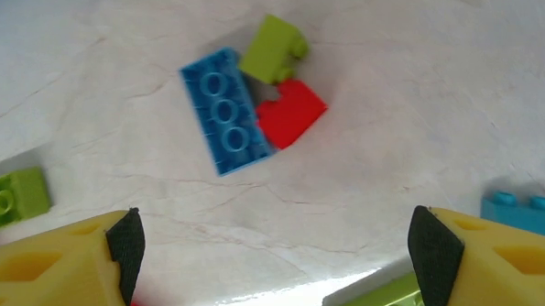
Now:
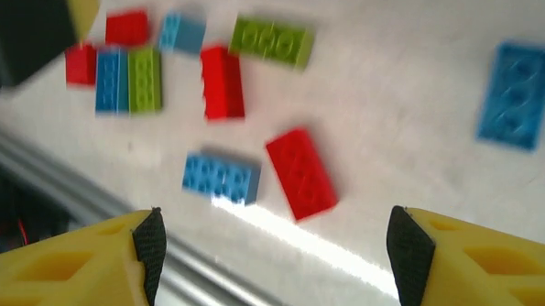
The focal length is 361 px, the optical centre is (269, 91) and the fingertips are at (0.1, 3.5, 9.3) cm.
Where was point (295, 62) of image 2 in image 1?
[21, 215]
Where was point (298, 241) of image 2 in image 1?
out of view
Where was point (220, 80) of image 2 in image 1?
out of view
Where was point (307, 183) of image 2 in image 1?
out of view
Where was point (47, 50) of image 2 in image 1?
out of view
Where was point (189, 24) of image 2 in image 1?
out of view
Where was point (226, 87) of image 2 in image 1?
out of view
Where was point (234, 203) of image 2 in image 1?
out of view
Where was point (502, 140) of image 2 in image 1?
[238, 166]
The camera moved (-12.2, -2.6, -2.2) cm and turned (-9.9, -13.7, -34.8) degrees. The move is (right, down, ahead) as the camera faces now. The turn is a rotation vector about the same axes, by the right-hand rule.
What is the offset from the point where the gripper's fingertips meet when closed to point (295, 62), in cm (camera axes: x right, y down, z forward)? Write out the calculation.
Same point in image 1: (21, 215)
Lens distortion: small
Without the rotation = (21, 215) rotated by (9.9, 13.7, 34.8) degrees = (125, 25)
Disparity in x = 125 − 295 = -170 px
Pixels from centre = 125 − 269 = -144 px
Depth = (focal length × move right − pixels from centre × move ahead) ÷ disparity = (361 × (-12.2) − (-144) × (-2.2)) ÷ (-170) = (-4404.2 − 316.8) ÷ (-170) = -4721 ÷ (-170) = 27.8 cm
Right of the camera = (x − centre x) × depth ÷ focal length = (295 − 269) × 27.8 ÷ 361 = 2.0 cm
Down from the camera = (y − centre y) × depth ÷ focal length = (62 − 91) × 27.8 ÷ 361 = -2.2 cm
Offset = (right, down, depth) − fingertips = (2.0, -2.2, 27.8) − (0.1, 3.5, 9.3) = (1.9, -5.7, 18.5) cm
Between the fingers? no
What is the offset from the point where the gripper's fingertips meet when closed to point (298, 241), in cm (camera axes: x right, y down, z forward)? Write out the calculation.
Same point in image 1: out of view, so can't triangulate
Depth ≈ 28.5 cm
Right of the camera = (x − centre x) × depth ÷ focal length = (298 − 269) × 28.5 ÷ 361 = 2.3 cm
Down from the camera = (y − centre y) × depth ÷ focal length = (241 − 91) × 28.5 ÷ 361 = 11.8 cm
Offset = (right, down, depth) − fingertips = (2.3, 11.8, 28.5) − (0.1, 3.5, 9.3) = (2.2, 8.3, 19.2) cm
Between the fingers? no
